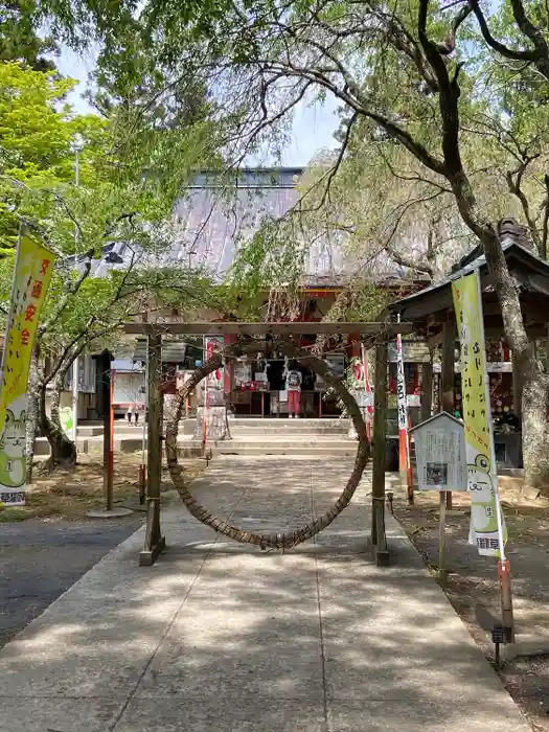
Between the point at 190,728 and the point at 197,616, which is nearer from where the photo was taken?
the point at 190,728

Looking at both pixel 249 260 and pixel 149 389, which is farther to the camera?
pixel 249 260

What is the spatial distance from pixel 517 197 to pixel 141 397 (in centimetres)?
1301

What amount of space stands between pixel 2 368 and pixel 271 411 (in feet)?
56.4

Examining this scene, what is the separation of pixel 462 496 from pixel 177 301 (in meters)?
5.87

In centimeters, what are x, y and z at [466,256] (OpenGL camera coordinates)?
(329, 187, -1191)

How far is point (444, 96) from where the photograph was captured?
298 inches

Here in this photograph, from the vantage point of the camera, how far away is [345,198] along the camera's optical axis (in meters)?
13.6

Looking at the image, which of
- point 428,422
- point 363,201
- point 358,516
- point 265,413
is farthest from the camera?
point 265,413

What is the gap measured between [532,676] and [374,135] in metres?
9.82

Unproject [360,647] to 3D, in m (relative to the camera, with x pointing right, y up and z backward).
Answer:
(0.59, -1.93, -4.77)

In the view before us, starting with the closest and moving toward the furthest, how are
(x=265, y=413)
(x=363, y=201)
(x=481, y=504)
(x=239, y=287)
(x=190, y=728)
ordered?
(x=190, y=728) → (x=481, y=504) → (x=239, y=287) → (x=363, y=201) → (x=265, y=413)

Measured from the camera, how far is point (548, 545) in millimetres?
8039

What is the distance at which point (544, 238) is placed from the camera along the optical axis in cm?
1298

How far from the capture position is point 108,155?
11.6m

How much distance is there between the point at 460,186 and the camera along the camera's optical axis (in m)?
8.06

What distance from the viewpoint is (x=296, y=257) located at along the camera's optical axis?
11.9 metres

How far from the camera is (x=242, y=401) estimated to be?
2267 cm

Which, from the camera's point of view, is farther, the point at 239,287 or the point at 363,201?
the point at 363,201

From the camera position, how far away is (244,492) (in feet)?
39.2

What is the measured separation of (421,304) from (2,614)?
7.23m

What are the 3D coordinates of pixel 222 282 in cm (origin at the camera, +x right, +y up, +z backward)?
(-97, 155, -1295)

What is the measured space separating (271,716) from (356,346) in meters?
14.8
